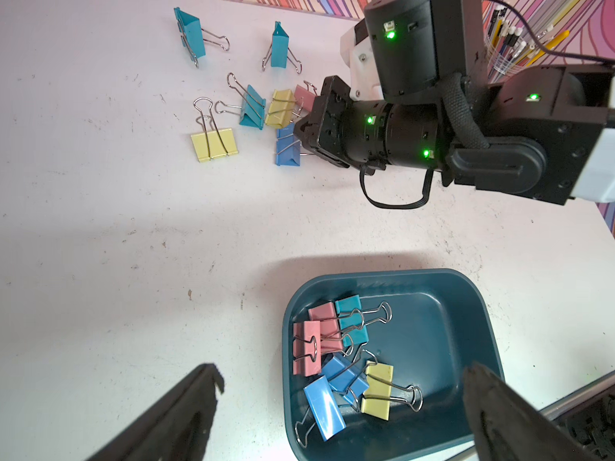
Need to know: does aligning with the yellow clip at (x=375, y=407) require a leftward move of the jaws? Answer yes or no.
no
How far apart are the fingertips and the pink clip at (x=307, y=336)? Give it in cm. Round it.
19 centimetres
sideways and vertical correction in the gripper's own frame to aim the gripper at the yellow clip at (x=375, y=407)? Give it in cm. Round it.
right by 4 centimetres and down by 20 centimetres
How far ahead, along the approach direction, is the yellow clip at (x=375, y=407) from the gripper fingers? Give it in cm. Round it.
11 centimetres
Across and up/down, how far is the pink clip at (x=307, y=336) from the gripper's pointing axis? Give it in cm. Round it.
left by 3 centimetres and down by 13 centimetres
